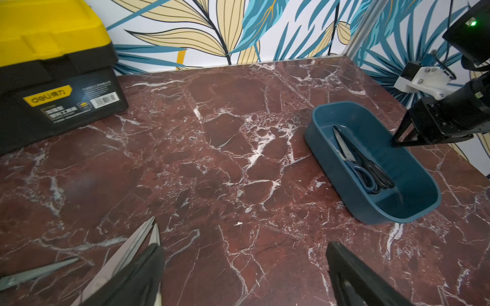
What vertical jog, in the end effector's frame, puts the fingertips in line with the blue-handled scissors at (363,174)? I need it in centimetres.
The up/down move of the end effector in its own frame that lines it up with the blue-handled scissors at (363,174) is 10.8 cm down.

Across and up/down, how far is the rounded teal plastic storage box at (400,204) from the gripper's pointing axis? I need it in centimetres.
Move the gripper 31.3 cm right and 15.5 cm down.

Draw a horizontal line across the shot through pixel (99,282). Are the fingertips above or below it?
In the shot, the fingertips are above pixel (99,282).

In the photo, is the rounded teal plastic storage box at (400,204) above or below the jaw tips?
The rounded teal plastic storage box at (400,204) appears above the jaw tips in the photo.

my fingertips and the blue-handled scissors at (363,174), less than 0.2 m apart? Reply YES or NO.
NO

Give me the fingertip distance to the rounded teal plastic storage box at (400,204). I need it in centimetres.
It's 40.2 cm.

